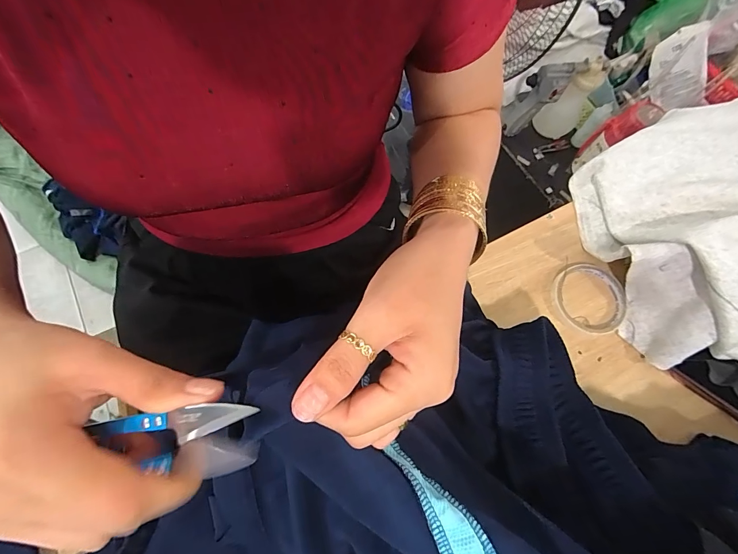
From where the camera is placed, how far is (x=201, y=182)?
22.0 centimetres

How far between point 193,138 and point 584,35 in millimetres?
1463

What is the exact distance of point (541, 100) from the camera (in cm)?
83.6

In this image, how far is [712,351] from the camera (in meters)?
0.396

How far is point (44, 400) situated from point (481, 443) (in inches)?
11.08

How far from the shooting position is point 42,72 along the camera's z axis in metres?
0.171

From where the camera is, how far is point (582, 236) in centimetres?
46.5

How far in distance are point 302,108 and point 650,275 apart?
41.5 centimetres

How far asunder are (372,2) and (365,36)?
0.049 feet

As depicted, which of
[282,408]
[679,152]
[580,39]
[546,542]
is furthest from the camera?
[580,39]

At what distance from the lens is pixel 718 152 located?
1.408 feet

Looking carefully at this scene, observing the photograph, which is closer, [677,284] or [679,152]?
[677,284]

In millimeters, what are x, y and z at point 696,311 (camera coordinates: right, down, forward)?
(354, 37, 383)

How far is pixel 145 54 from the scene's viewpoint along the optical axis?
172mm

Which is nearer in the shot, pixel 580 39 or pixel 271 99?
pixel 271 99

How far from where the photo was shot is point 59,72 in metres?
0.172

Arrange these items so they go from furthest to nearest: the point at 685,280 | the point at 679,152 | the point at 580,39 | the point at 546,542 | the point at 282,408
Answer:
the point at 580,39 > the point at 679,152 > the point at 685,280 > the point at 546,542 > the point at 282,408

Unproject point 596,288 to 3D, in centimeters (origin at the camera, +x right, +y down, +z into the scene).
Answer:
(28.7, 1.4, 44.5)

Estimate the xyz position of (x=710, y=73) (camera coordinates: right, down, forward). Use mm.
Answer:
(833, -498, 864)

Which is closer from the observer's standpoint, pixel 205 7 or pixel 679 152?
pixel 205 7

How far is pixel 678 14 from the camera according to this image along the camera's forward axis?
112.2 centimetres

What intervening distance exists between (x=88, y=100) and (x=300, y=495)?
0.934 feet
